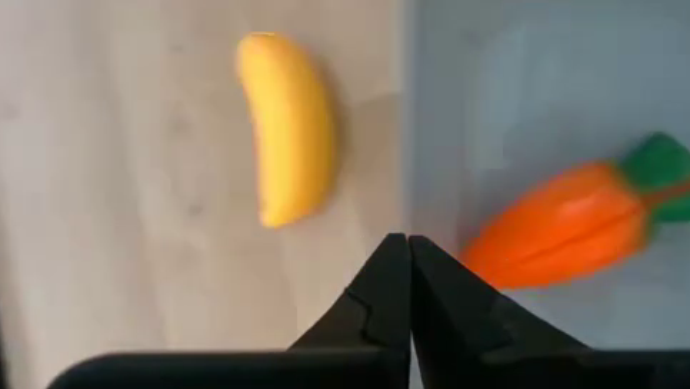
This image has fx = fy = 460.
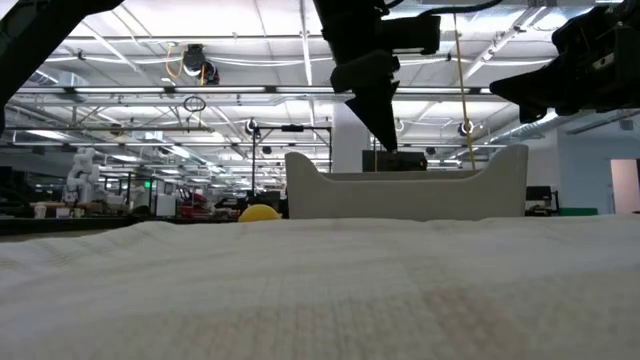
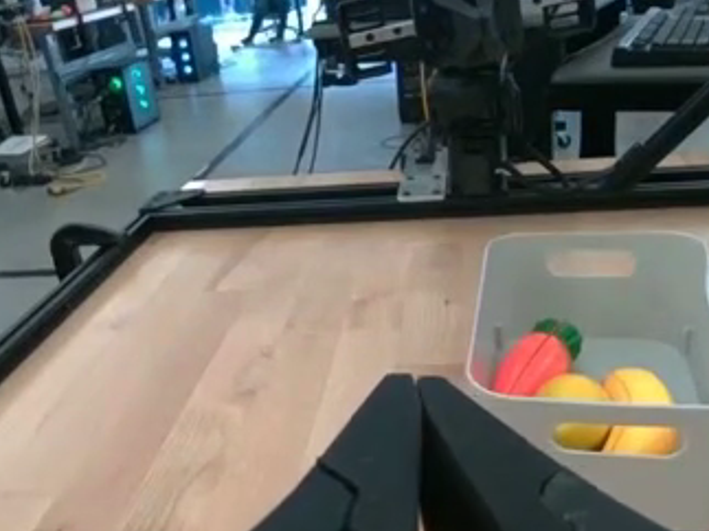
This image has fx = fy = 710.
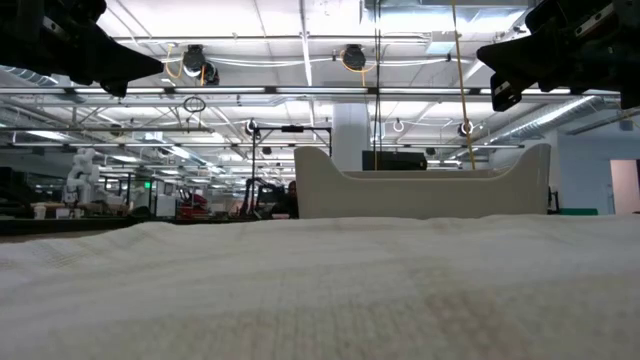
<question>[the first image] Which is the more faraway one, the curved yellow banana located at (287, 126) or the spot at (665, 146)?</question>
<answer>the curved yellow banana located at (287, 126)</answer>
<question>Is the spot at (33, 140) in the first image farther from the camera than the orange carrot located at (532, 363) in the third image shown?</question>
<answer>nope</answer>
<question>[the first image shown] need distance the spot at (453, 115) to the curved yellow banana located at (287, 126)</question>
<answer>7.2cm</answer>
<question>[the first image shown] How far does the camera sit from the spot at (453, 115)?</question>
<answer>19.9cm</answer>
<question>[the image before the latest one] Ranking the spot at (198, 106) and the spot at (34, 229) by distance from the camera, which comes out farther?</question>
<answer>the spot at (198, 106)</answer>
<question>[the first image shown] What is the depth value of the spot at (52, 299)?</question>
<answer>32.0cm</answer>
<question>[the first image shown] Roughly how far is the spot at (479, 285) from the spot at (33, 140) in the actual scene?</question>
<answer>33.2cm</answer>
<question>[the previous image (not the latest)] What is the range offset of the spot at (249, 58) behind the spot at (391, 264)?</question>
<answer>477.6cm</answer>
